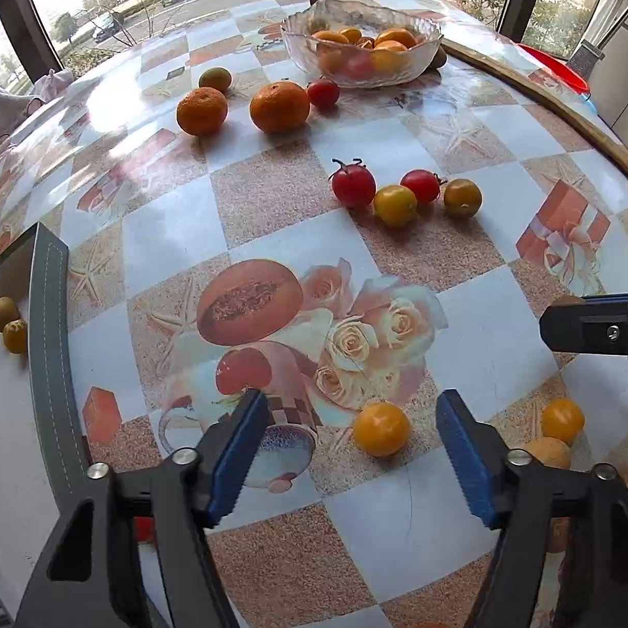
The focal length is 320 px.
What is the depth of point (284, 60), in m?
0.220
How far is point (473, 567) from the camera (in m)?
0.105
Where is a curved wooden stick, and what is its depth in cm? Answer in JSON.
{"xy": [554, 105], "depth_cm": 20.4}
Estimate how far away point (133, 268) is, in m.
0.150
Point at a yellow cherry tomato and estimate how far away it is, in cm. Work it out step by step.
Position in the image: (380, 430)
Endpoints: (352, 432), (411, 426)
Size in the image = sqrt((411 - 352)**2 + (432 - 426)**2) = 59 px
Real size ~ 2.3 cm
Distance from the camera = focal length * real size / size in the image = 320 * 2.3 / 59 = 12.5 cm
